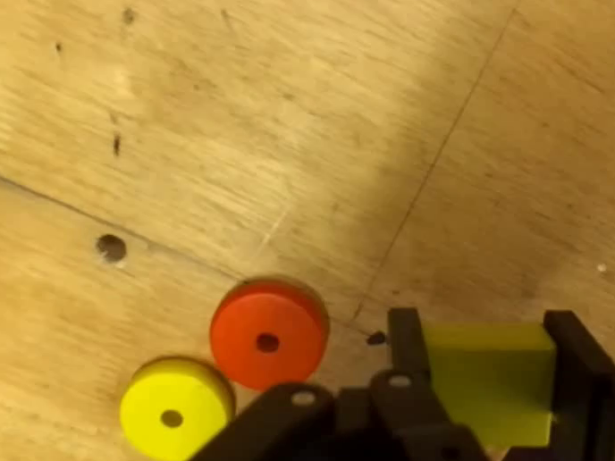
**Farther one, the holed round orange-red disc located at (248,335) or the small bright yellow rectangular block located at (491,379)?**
The holed round orange-red disc

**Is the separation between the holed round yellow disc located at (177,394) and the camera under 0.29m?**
Yes

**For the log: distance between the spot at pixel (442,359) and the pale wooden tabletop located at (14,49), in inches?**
Approx. 5.5in

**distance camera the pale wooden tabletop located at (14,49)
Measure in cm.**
Approx. 18.9cm

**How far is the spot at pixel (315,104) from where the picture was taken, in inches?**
Approx. 7.3in

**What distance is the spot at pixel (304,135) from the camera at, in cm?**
Approx. 18.9cm

